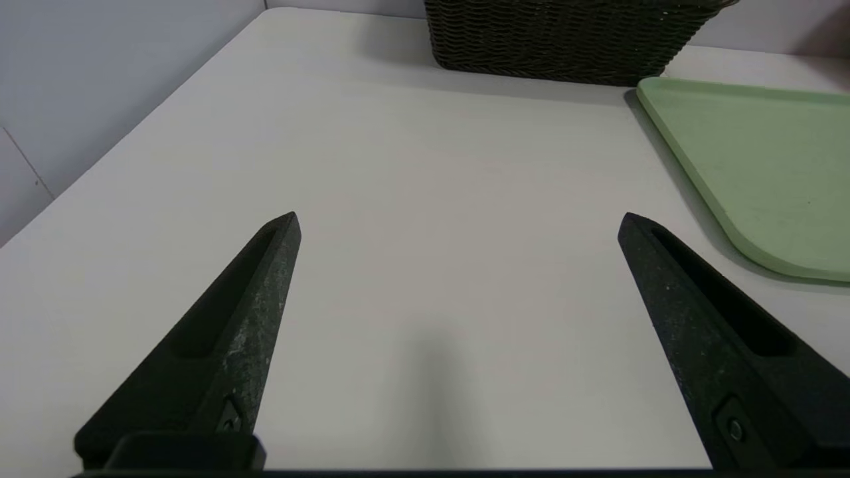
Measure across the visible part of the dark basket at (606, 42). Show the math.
Physical size: about 23.9 cm
Edges: (431, 42), (686, 42)
Size in the image = 686 - 431 = 255 px
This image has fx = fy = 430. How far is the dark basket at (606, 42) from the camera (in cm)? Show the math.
Distance = focal length * physical size / size in the image = 430 * 23.9 / 255 = 40.3 cm
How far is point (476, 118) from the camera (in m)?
0.375
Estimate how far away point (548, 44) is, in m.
0.408
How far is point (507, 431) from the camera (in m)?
0.182
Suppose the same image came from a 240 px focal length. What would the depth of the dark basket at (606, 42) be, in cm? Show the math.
Distance = focal length * physical size / size in the image = 240 * 23.9 / 255 = 22.5 cm
